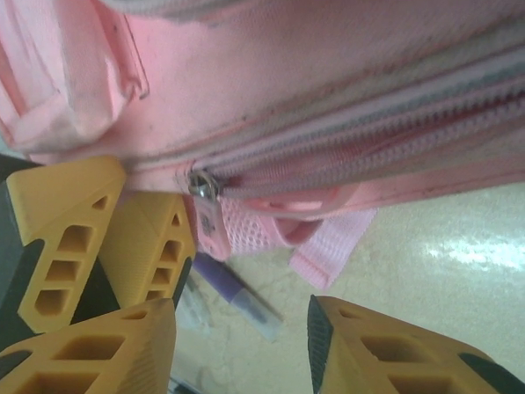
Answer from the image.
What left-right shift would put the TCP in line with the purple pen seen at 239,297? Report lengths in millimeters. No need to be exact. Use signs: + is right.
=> -5
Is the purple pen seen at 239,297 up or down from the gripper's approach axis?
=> down
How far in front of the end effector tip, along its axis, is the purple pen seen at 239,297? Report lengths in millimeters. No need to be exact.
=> 113
